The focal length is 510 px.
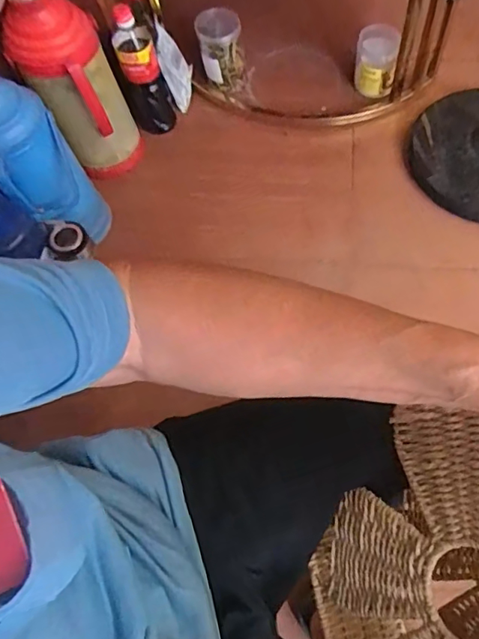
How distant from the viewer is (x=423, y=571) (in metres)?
0.38

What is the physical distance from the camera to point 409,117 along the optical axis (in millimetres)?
1148

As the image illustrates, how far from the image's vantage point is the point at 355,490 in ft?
1.48

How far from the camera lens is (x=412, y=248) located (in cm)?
104.1

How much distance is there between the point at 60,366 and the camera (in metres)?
0.30

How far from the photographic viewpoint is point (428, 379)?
281 millimetres

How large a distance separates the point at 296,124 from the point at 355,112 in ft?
0.48

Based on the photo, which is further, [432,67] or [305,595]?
[432,67]

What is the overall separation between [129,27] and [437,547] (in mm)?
1002

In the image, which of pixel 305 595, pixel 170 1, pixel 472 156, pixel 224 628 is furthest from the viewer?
pixel 170 1

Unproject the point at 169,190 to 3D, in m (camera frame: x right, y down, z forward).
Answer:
(-0.138, -0.277, 1.149)

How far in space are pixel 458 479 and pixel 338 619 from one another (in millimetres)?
206

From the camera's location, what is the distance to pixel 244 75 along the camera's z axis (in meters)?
1.19

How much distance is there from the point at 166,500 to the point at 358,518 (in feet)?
0.56

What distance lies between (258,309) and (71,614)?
0.23m

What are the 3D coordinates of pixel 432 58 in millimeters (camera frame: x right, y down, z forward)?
(453, -601, 1133)

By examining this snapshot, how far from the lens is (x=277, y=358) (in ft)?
1.02

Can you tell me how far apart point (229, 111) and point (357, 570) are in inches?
40.65

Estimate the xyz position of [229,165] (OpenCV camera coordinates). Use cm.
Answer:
(-1.2, -33.7, 115.1)

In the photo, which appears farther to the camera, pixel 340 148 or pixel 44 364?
pixel 340 148

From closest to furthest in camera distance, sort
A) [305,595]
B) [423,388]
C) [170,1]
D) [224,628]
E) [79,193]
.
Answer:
[423,388], [224,628], [305,595], [79,193], [170,1]

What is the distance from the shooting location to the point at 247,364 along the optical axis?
1.050 ft

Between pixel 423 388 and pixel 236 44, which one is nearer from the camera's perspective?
pixel 423 388
